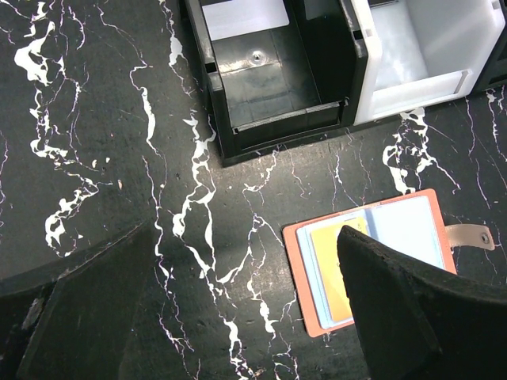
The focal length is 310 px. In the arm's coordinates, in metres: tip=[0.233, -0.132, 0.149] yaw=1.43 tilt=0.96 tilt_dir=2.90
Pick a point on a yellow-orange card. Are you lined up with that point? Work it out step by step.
Yellow-orange card: at (325, 237)
Where the gripper would land, going straight down: (225, 224)
Error right in the picture ~ 0.089 m
Error up in the picture ~ -0.011 m
Picture right, in the arm's axes = (cos(yaw), sin(yaw)) = (cos(1.43), sin(1.43)) = (0.140, 0.990)
Picture up, in the arm's axes = (-sin(yaw), cos(yaw)) = (-0.990, 0.140)
Move = error right * picture right + error up * picture up = 0.089 * (0.140, 0.990) + (-0.011) * (-0.990, 0.140) = (0.023, 0.087) m
New position = tip + move = (0.233, -0.132) + (0.023, 0.087) = (0.256, -0.045) m
Length of the move = sqrt(0.023**2 + 0.087**2) = 0.090 m
Lined up (within 0.02 m)? 0.090 >= 0.02, so no
